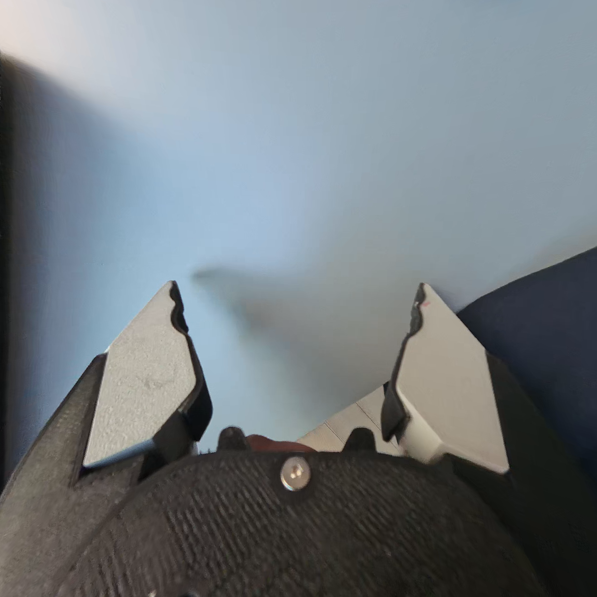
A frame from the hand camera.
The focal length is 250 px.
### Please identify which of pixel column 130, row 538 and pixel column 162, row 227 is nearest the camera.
pixel column 130, row 538

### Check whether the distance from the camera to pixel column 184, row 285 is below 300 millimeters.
yes

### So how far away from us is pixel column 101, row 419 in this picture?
63 millimeters

